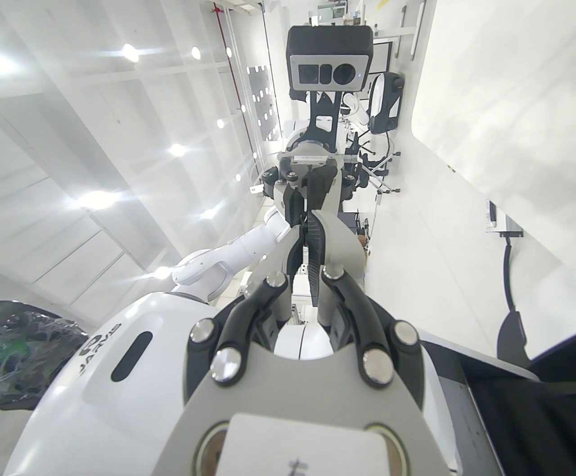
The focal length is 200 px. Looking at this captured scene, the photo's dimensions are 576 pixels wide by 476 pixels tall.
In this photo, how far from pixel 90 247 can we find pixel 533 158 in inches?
207.42

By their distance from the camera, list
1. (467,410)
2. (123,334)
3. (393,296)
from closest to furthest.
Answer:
1. (123,334)
2. (467,410)
3. (393,296)

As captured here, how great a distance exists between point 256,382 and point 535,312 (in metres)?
0.773

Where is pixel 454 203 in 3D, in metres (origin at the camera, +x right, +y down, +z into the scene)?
(1.046, -0.133, 1.400)

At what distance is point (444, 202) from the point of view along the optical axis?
4.996ft

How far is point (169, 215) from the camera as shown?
4635 millimetres

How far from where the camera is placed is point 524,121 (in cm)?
21.5

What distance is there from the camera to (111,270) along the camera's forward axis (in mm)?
3853

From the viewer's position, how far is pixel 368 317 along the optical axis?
7.1cm

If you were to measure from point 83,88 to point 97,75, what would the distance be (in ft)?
1.106

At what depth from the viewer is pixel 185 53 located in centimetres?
467.0

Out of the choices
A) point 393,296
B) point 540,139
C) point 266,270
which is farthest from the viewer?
point 393,296

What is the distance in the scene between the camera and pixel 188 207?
5.056m

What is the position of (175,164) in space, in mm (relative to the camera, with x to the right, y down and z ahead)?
(-3028, -1359, 4665)

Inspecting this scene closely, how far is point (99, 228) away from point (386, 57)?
5397mm

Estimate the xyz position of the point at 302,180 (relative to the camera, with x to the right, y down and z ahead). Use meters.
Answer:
(-0.003, -0.041, 0.196)

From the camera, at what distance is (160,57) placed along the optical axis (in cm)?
421.9

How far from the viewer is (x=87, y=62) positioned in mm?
3242

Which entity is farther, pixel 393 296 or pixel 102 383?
pixel 393 296

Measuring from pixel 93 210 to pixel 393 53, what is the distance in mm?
5344

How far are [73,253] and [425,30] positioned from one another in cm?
566.9

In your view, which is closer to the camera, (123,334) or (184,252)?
(123,334)

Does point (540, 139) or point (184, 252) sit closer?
point (540, 139)
